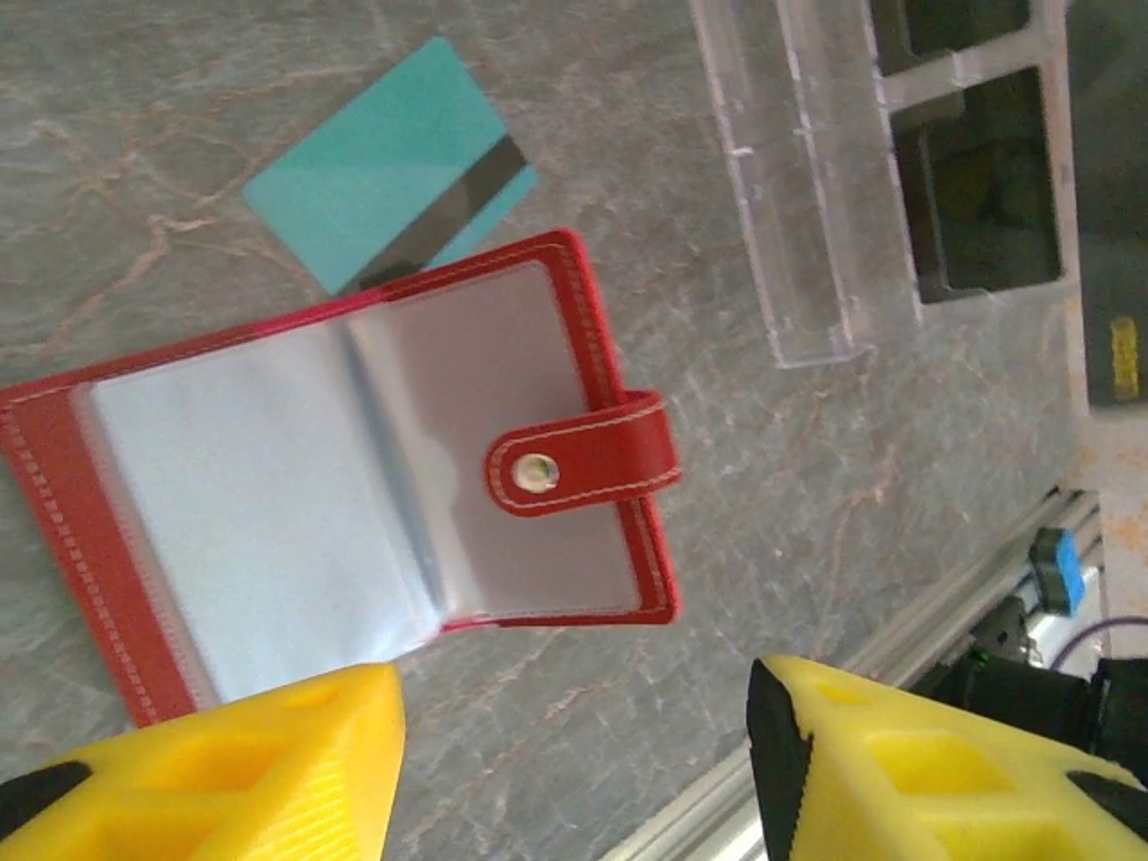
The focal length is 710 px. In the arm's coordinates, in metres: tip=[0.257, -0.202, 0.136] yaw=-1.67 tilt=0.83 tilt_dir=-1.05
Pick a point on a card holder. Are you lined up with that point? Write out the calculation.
Card holder: at (359, 503)
Spot straight below the gripper: (284, 571)
Offset right in the image ≈ 0.020 m
Offset up in the image ≈ 0.016 m
Image right, in the arm's axes = (cos(yaw), sin(yaw)) = (cos(-1.67), sin(-1.67)) = (-0.099, -0.995)
Image up, in the arm's axes = (-sin(yaw), cos(yaw)) = (0.995, -0.099)
Move = offset right * image right + offset up * image up = 0.020 * (-0.099, -0.995) + 0.016 * (0.995, -0.099) = (0.014, -0.021) m
Goal = tip + move = (0.257, -0.202) + (0.014, -0.021) = (0.271, -0.223) m
Distance to move = sqrt(0.014^2 + (-0.021)^2) = 0.025 m
Lined up (within 0.02 m)? 0.025 >= 0.02, so no
